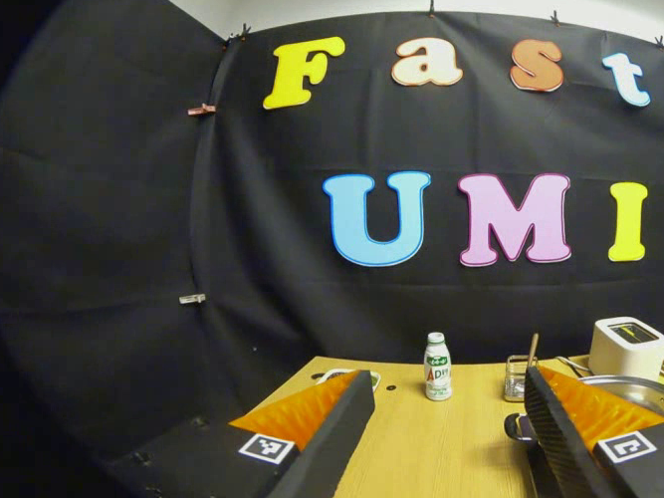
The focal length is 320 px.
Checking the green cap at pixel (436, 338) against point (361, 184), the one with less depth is the green cap at pixel (436, 338).
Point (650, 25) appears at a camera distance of 52.6 centimeters.
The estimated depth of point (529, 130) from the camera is 81.1 centimeters.
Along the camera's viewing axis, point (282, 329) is 104.5 centimeters out.
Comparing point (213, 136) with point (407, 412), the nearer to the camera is point (407, 412).
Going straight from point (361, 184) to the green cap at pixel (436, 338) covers 56.3 centimeters.
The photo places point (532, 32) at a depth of 76.9 centimeters.
